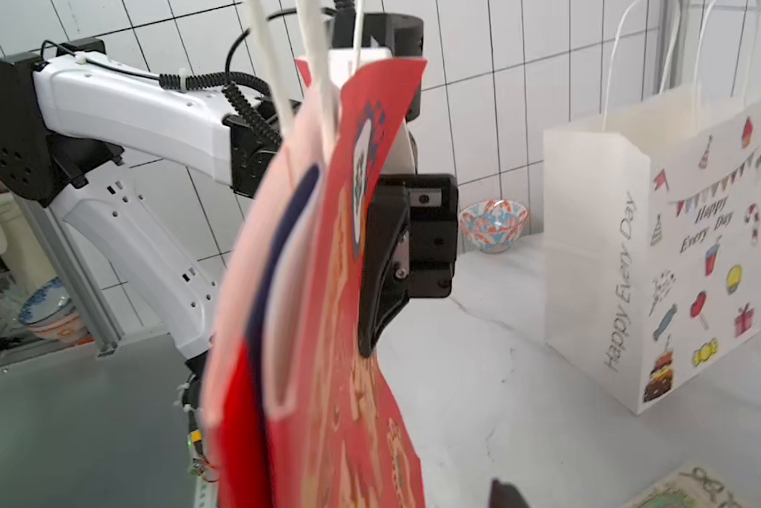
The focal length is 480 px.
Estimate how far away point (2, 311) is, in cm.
86.4
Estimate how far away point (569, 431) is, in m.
0.50
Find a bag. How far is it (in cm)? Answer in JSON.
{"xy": [654, 173], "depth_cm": 39.8}
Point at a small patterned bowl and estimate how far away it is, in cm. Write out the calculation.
Pixel: (492, 220)
Opposite edges: (494, 200), (494, 253)
Apparent size = 253 − 200 = 53 px
Real size ≈ 9.6 cm
Distance = focal length × real size / apparent size = 480 × 9.6 / 53 = 86.9 cm
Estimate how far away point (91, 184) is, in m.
0.45
